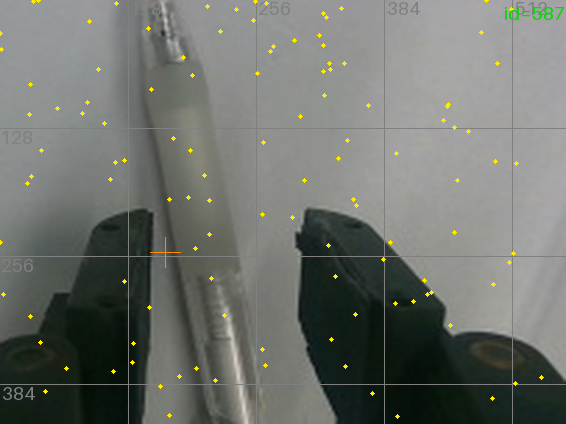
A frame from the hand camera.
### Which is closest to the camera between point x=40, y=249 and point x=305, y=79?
point x=40, y=249

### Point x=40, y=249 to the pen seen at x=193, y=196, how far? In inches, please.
approximately 1.2 inches

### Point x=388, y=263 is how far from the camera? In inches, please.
approximately 3.4 inches

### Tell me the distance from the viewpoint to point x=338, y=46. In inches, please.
approximately 5.2 inches

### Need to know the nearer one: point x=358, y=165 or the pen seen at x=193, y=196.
the pen seen at x=193, y=196

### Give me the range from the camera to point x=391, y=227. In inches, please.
approximately 5.7 inches

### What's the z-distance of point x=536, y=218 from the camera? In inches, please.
approximately 6.4 inches

